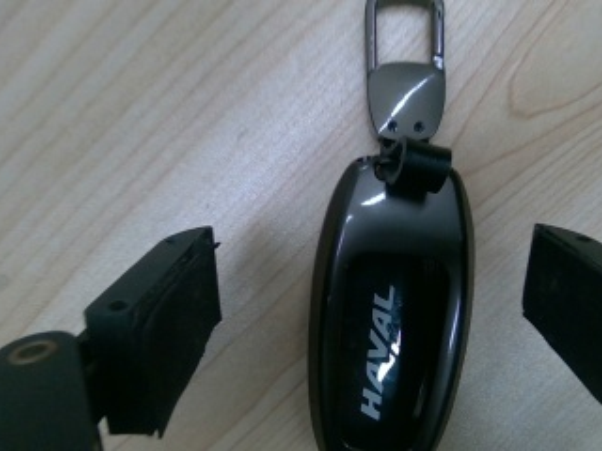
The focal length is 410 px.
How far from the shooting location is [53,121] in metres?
0.125

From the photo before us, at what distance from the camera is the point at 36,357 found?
0.209 ft

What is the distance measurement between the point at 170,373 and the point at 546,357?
0.105m

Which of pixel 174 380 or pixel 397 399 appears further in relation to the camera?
pixel 397 399

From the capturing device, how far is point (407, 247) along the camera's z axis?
0.099 m

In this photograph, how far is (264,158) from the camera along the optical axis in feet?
0.394

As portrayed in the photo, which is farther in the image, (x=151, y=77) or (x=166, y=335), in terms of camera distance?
(x=151, y=77)

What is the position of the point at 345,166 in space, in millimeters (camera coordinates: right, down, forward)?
(13, -17, 118)

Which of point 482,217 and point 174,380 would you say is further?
point 482,217

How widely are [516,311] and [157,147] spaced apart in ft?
0.380

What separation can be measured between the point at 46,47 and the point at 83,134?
0.089 feet

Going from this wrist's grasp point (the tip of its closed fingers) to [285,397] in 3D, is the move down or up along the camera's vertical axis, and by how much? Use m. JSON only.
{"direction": "down", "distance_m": 0.045}

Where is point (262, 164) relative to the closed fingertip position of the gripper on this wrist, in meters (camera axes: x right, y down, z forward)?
(-0.029, -0.025, 0.008)

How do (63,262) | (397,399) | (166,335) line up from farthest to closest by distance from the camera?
(63,262) > (397,399) > (166,335)

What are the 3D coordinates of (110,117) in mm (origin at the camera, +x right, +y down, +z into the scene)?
(-56, -32, 124)

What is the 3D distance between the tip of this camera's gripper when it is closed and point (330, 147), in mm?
32

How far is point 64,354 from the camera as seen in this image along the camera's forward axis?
64 millimetres

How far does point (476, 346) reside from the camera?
0.117m

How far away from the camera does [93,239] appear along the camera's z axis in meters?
0.127

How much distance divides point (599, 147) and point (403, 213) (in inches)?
2.51

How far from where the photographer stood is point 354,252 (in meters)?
0.101

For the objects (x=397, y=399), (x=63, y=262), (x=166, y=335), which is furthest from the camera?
(x=63, y=262)

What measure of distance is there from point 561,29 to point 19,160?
16.2cm

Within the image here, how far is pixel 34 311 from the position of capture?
0.428 feet

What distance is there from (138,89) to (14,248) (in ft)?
0.203

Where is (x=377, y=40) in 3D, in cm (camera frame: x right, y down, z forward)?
(2.2, -5.3, 11.4)

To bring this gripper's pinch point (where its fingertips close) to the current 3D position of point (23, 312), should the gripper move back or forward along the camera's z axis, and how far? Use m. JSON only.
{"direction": "forward", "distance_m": 0.018}
